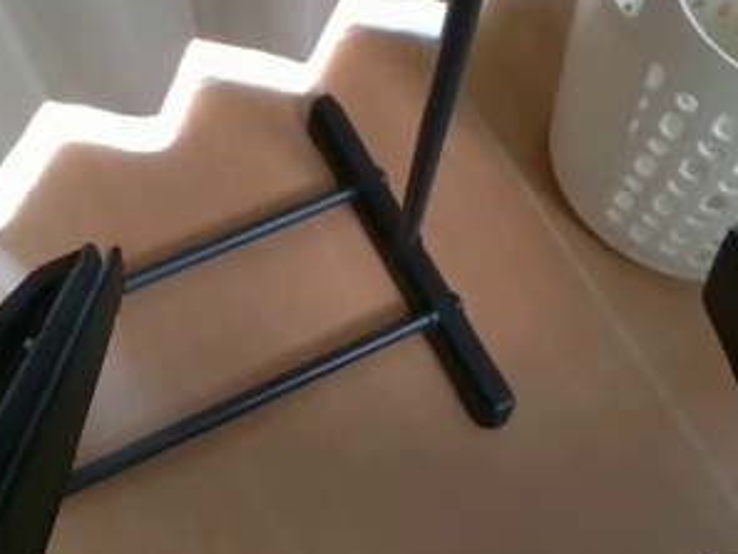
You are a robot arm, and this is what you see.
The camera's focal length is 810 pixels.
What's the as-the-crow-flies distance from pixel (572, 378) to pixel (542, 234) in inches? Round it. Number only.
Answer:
7
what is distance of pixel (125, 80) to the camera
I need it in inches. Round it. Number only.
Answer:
33
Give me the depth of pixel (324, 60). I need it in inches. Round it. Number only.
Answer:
38
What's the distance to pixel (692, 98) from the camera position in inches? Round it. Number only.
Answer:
25
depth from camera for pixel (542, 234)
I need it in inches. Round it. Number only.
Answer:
35
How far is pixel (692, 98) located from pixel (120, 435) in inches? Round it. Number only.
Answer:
23
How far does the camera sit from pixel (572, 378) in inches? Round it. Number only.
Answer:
32
